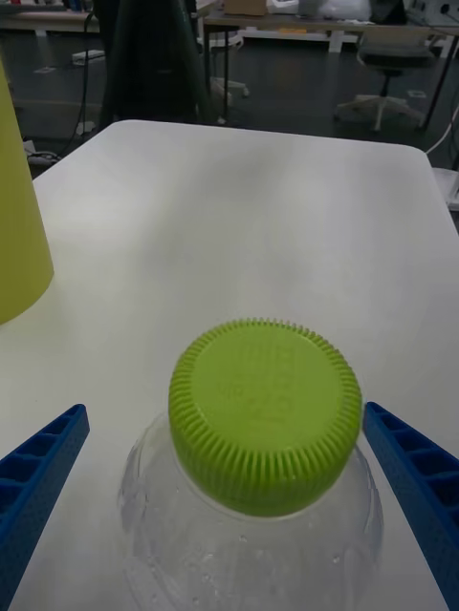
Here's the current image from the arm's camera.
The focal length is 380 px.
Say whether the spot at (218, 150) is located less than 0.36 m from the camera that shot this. no
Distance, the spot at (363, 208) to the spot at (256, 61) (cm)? 522.6
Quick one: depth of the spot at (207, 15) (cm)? 222.5
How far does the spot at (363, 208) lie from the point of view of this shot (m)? 0.515
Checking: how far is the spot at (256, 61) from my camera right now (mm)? 4777
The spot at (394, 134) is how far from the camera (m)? 2.873
